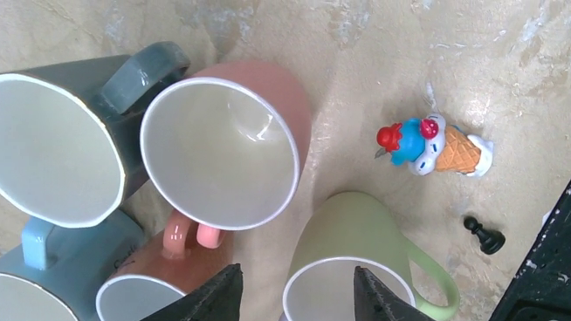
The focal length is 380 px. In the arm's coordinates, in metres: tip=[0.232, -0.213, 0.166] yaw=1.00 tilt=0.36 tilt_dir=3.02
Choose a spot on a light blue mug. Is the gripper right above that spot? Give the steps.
Light blue mug: pixel (30, 295)
Going straight down, the gripper lands at: (338, 143)
Error right in the image ≈ -0.192 m
Error up in the image ≈ -0.080 m
Image right, in the arm's axes = (cos(yaw), sin(yaw)) = (cos(1.00), sin(1.00)) = (0.540, 0.841)
Image up, in the arm's axes = (-sin(yaw), cos(yaw)) = (-0.841, 0.540)
Move = error right * image right + error up * image up = -0.192 * (0.540, 0.841) + (-0.080) * (-0.841, 0.540) = (-0.036, -0.205) m
Goal = tip + move = (0.232, -0.213) + (-0.036, -0.205) = (0.196, -0.418) m
Distance to move = sqrt((-0.036)^2 + (-0.205)^2) = 0.208 m
Lined up (within 0.02 m)? 0.208 >= 0.02, so no
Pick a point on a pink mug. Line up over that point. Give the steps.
Pink mug: pixel (225, 134)
Going straight down, the gripper lands at: (338, 143)
Error right in the image ≈ -0.079 m
Error up in the image ≈ 0.009 m
Image right, in the arm's axes = (cos(yaw), sin(yaw)) = (cos(1.00), sin(1.00)) = (0.540, 0.841)
Image up, in the arm's axes = (-sin(yaw), cos(yaw)) = (-0.841, 0.540)
Move = error right * image right + error up * image up = -0.079 * (0.540, 0.841) + 0.009 * (-0.841, 0.540) = (-0.050, -0.062) m
Goal = tip + move = (0.232, -0.213) + (-0.050, -0.062) = (0.182, -0.275) m
Distance to move = sqrt((-0.050)^2 + (-0.062)^2) = 0.080 m
Lined up before the move (within 0.02 m)? 0.080 >= 0.02, so no
